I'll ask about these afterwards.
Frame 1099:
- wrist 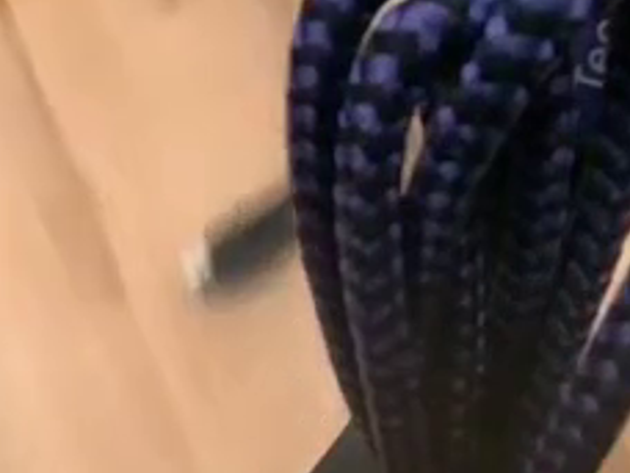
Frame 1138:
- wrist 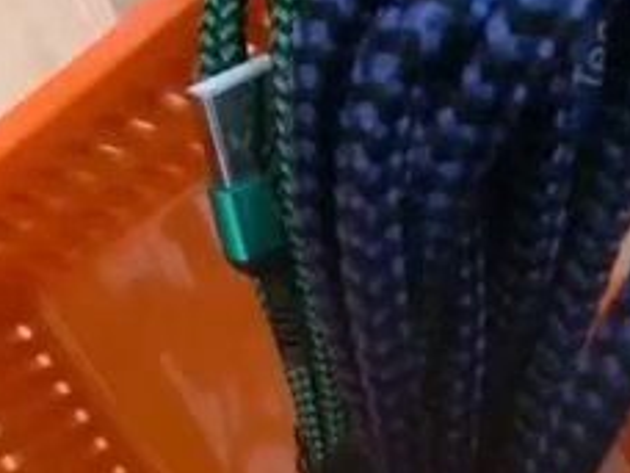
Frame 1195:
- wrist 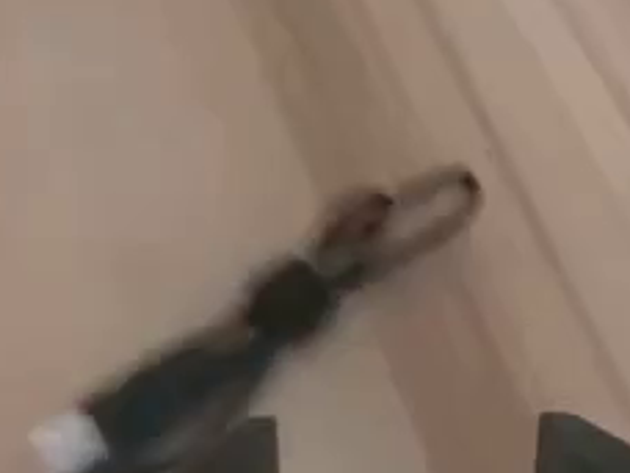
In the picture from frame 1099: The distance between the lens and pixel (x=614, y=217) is 72mm.
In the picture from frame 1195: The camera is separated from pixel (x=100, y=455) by 215mm.
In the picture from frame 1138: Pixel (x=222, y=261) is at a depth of 191mm.
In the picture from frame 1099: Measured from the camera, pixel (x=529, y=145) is 70mm away.
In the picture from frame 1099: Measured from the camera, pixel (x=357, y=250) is 71mm away.
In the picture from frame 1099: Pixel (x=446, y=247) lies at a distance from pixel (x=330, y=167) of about 11mm.
